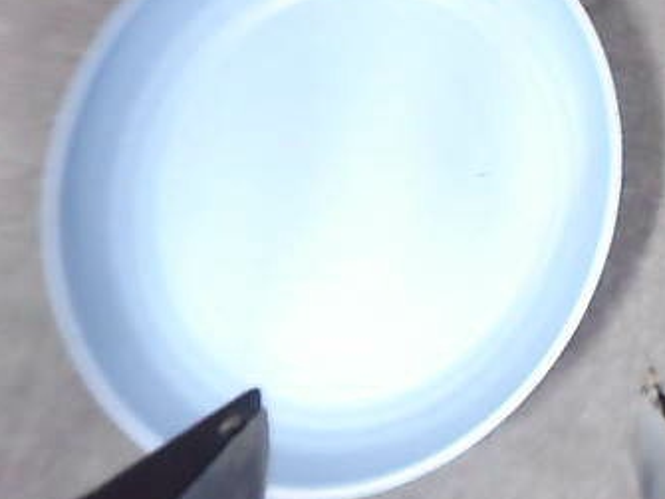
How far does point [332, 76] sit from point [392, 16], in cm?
3.0cm

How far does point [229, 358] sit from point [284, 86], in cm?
9.9cm

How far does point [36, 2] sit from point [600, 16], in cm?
23.0cm

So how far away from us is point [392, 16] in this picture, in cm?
31.6cm

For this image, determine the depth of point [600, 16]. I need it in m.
0.284m

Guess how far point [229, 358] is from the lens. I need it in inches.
12.6in

